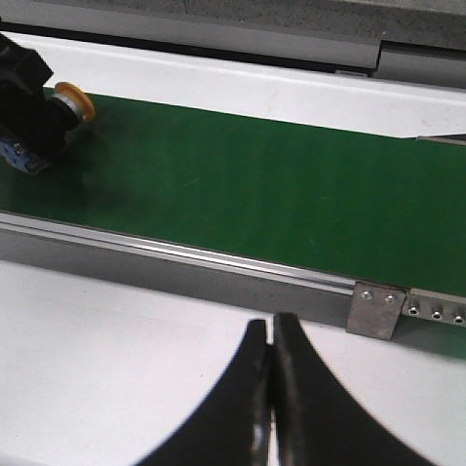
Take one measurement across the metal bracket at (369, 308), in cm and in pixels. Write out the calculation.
Actual size ≈ 3.2 cm
Edge pixels: (351, 305), (398, 315)
Size in the image = √((398 - 351)² + (315 - 305)²) = 48 px
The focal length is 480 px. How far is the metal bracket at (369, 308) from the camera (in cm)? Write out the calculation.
Depth = focal length · actual size / size in the image = 480 · 3.2 / 48 = 32.0 cm
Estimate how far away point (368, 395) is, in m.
0.336
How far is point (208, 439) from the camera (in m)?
0.066
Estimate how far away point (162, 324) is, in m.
0.371
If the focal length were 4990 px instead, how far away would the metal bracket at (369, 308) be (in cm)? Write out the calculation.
Depth = focal length · actual size / size in the image = 4990 · 3.2 / 48 = 332.7 cm
